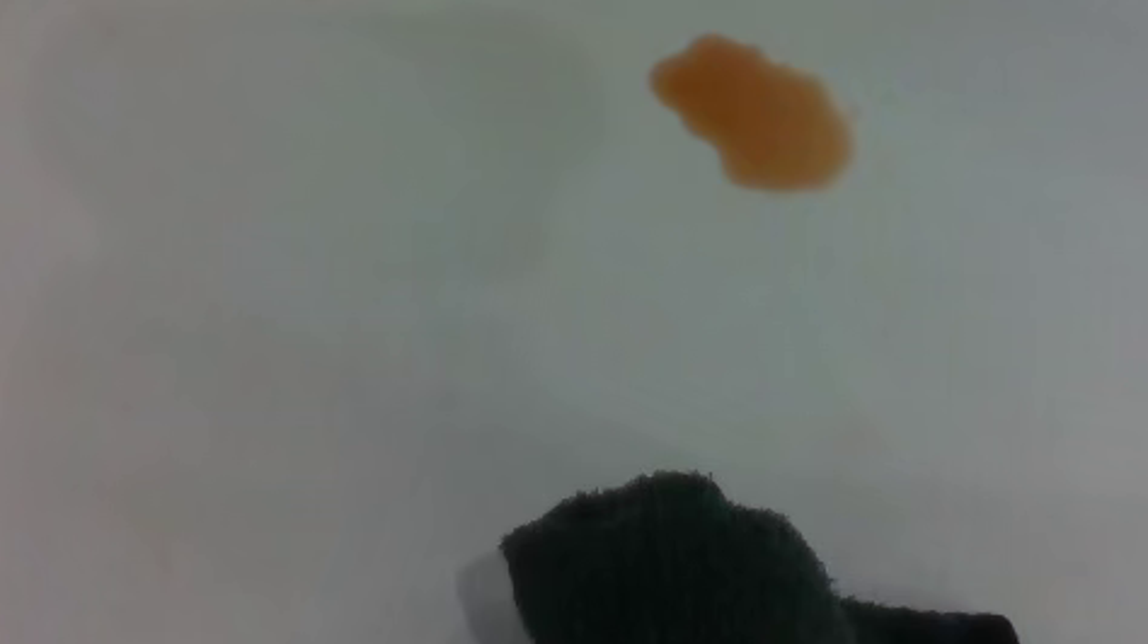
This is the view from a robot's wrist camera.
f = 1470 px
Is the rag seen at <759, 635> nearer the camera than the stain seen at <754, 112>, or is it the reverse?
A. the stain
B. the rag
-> B
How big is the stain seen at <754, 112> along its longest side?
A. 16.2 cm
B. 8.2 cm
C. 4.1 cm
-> C
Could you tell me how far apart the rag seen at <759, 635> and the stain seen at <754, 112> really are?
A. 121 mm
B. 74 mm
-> A
